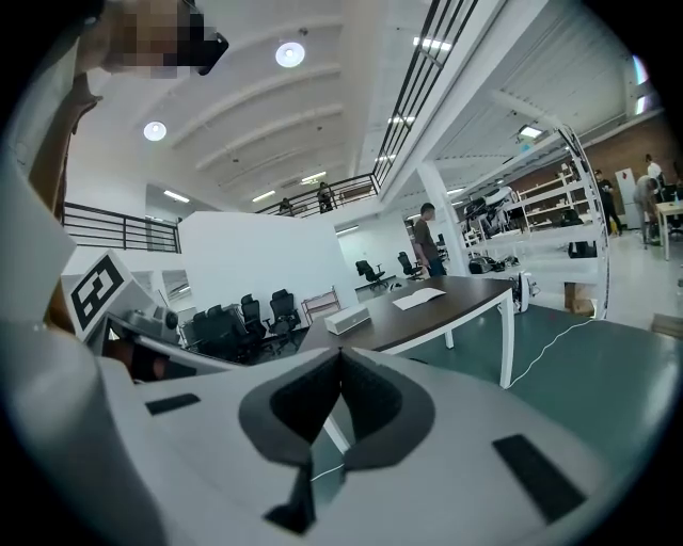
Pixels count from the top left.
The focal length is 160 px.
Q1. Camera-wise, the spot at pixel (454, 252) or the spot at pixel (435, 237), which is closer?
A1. The spot at pixel (454, 252)

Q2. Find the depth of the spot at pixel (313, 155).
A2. Approximately 19.9 ft

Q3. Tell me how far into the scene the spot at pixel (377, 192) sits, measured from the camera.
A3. Approximately 16.3 ft

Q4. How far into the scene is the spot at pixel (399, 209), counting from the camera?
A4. Approximately 20.1 ft

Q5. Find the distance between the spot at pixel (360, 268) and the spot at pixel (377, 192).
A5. Approximately 8.7 ft

